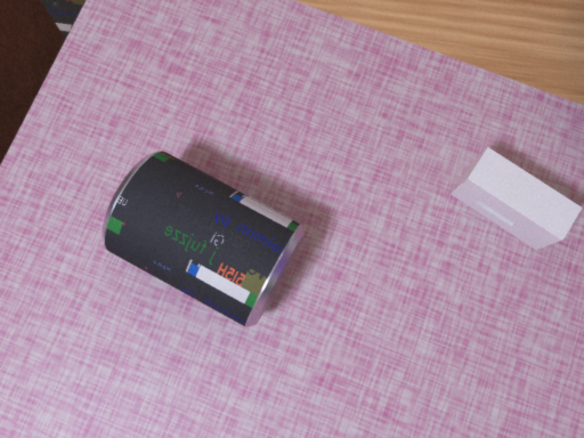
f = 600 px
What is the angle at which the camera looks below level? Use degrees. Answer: 77
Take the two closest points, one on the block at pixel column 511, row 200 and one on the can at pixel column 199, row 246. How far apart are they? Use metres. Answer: 0.115
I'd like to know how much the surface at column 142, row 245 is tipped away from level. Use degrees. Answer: 43
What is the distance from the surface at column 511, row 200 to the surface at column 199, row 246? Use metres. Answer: 0.206
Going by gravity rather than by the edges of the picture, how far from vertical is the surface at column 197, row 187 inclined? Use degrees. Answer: 54
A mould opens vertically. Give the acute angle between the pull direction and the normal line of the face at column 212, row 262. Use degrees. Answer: 23
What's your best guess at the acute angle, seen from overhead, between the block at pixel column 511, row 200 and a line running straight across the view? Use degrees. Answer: 35
